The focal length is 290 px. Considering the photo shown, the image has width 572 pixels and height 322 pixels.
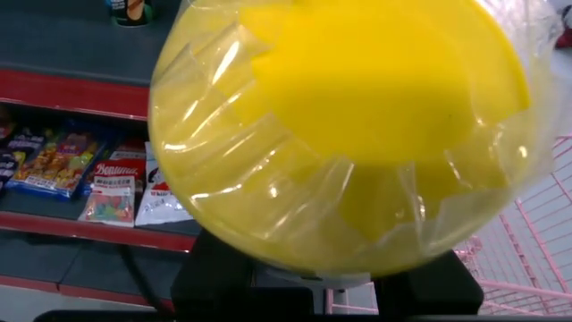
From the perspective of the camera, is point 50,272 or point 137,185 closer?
point 137,185

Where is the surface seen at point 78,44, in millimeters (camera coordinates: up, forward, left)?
(167, 408, 285)

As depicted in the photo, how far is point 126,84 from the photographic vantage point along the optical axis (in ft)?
1.176

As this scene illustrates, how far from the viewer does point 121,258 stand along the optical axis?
40.65 inches

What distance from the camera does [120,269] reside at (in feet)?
3.323

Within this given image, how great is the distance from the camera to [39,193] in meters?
0.702

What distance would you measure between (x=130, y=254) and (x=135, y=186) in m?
0.458

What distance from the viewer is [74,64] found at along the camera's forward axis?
37.4 cm

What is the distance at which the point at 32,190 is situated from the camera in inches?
27.55

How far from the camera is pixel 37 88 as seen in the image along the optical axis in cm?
36.5

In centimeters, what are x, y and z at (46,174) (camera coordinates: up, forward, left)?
(-2.7, 71.7, 57.6)

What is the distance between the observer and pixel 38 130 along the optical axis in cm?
80.2

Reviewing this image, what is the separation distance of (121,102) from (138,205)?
16.28 inches

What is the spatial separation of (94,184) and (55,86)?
16.45 inches

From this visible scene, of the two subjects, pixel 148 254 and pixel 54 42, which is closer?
pixel 54 42

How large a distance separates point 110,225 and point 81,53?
43.1cm

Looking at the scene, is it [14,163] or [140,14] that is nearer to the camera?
[140,14]

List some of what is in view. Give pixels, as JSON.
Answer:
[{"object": "cart", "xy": [541, 241]}, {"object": "can", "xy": [132, 11]}]
